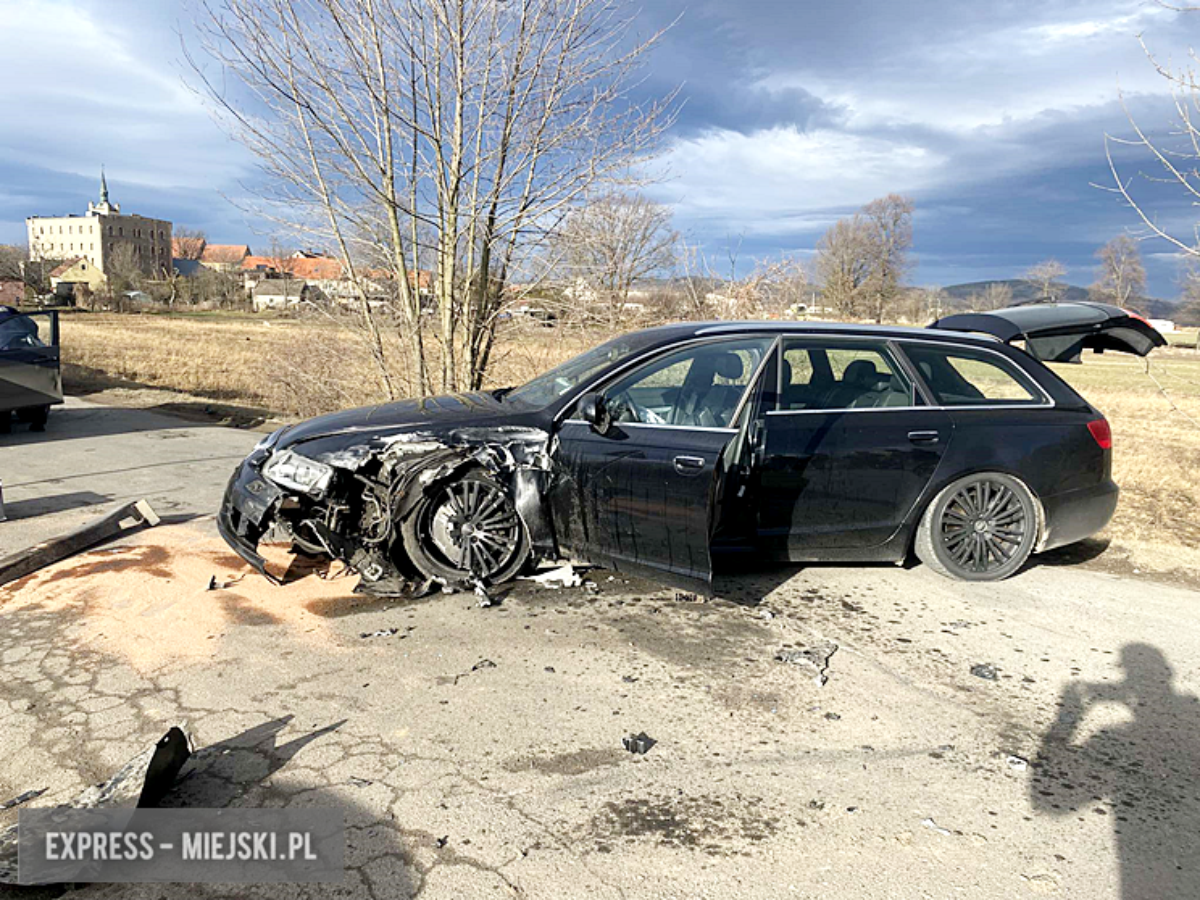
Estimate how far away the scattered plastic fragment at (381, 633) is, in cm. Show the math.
Endpoints: (359, 636), (399, 631)
Physical size: about 22.3 cm
Size in pixels = sqrt((399 - 359)^2 + (636 - 631)^2) = 40 px
Focal length: about 790 px
Distance = focal length * physical size / size in pixels = 790 * 22.3 / 40 = 440.4 cm
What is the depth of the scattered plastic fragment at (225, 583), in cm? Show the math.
Endpoints: (208, 579), (248, 576)
Physical size: about 25.1 cm
Size in pixels = sqrt((248 - 208)^2 + (579 - 576)^2) = 40 px
Distance = focal length * physical size / size in pixels = 790 * 25.1 / 40 = 495.7 cm
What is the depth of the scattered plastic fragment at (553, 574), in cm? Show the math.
Endpoints: (524, 578), (580, 573)
Physical size: about 36.8 cm
Size in pixels = sqrt((580 - 524)^2 + (578 - 573)^2) = 56 px
Distance = focal length * physical size / size in pixels = 790 * 36.8 / 56 = 519.1 cm
